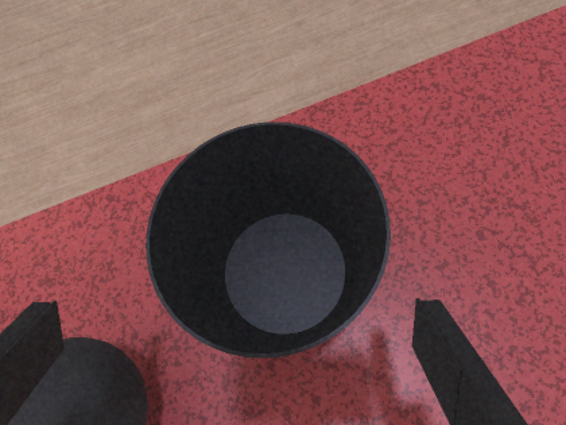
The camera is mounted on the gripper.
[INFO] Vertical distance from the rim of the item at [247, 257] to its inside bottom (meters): 0.072
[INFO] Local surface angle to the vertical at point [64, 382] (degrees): 54
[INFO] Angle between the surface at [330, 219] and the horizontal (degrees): 78
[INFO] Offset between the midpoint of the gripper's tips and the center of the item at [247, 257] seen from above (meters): 0.039
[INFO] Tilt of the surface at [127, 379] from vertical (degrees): 12
